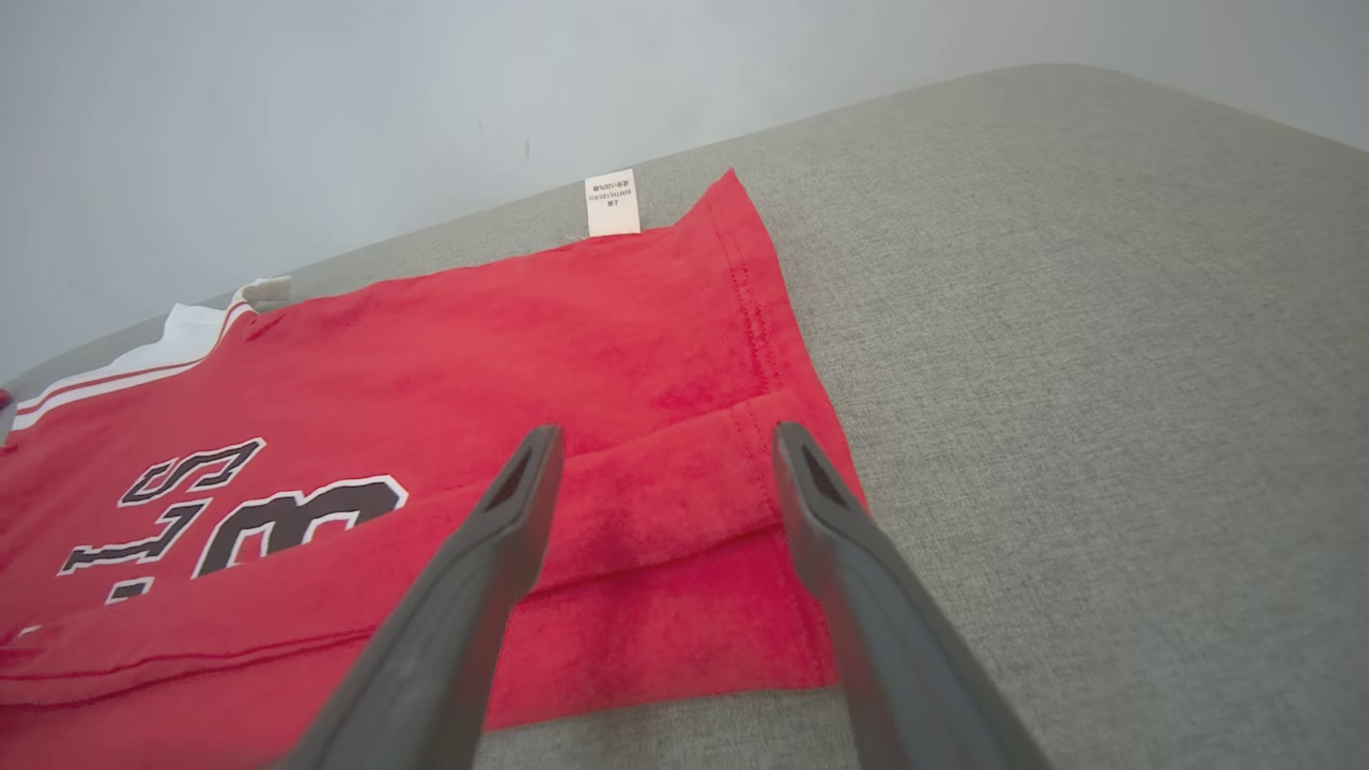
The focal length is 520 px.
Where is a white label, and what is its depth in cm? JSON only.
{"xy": [611, 190], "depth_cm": 25.9}
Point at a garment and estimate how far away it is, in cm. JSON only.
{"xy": [240, 493], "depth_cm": 19.7}
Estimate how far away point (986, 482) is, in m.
0.138
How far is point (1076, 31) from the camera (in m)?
0.489
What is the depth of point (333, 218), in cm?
56.6
